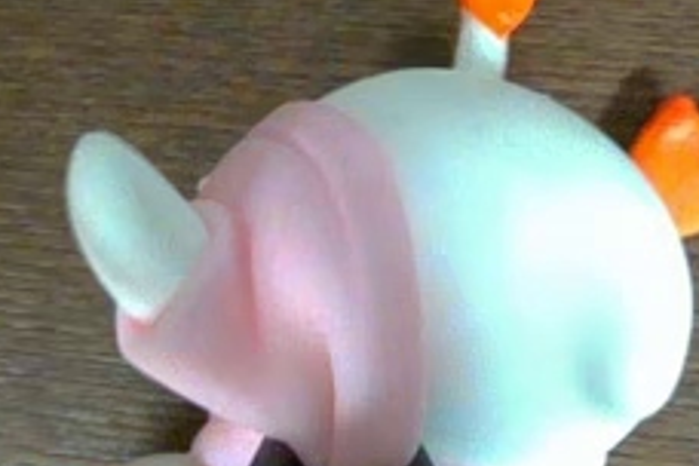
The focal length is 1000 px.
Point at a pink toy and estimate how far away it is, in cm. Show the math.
Pixel: (406, 289)
Edges: (72, 211), (608, 446)
Apparent span = sqrt((608 - 72)**2 + (446 - 211)**2) = 585 px
True span ~ 5.9 cm
Depth = focal length * true span / apparent span = 1000 * 5.9 / 585 = 10.1 cm
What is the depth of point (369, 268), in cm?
9.4
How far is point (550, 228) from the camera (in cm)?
10.2
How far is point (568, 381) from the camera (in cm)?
10.0
